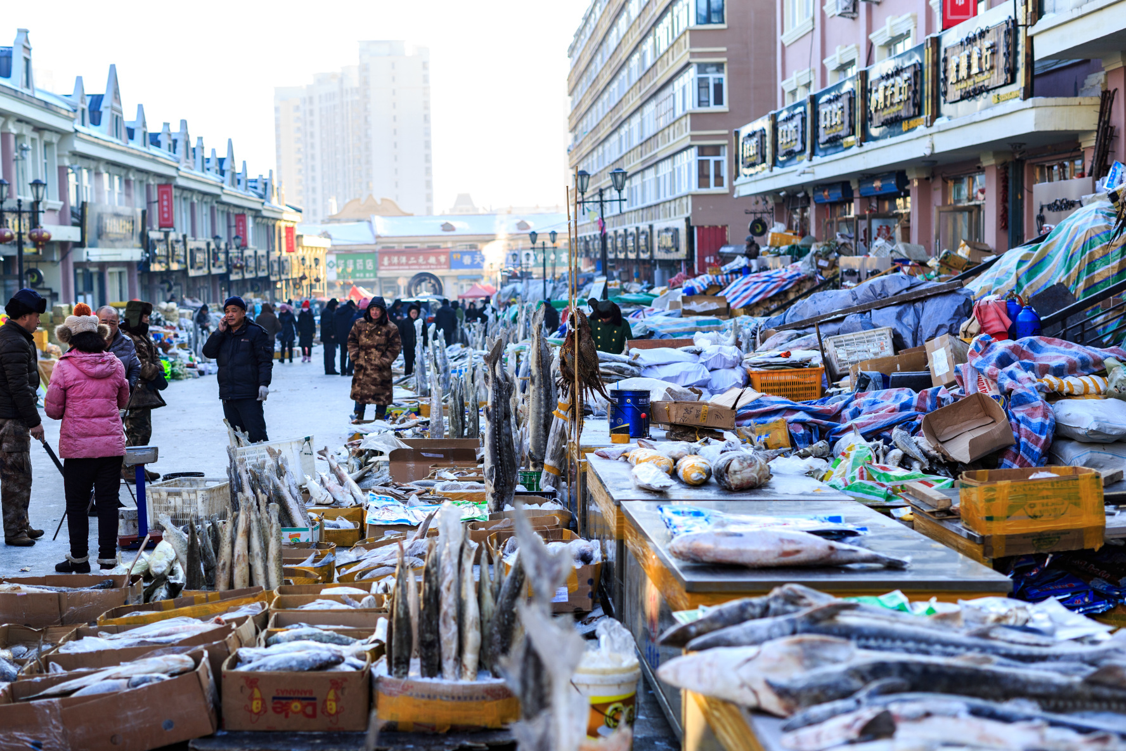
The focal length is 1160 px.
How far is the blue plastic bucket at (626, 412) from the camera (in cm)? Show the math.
Edges: (629, 389), (629, 438)
Physical size ≈ 29.9 cm
Size in pixels = 438 - 389 = 49 px
Depth = focal length * physical size / size in pixels = 1160 * 29.9 / 49 = 707.8 cm
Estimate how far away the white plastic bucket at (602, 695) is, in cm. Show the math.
Edges: (606, 670), (606, 735)
Physical size ≈ 21.0 cm
Size in pixels = 735 - 670 = 65 px
Depth = focal length * physical size / size in pixels = 1160 * 21.0 / 65 = 374.8 cm
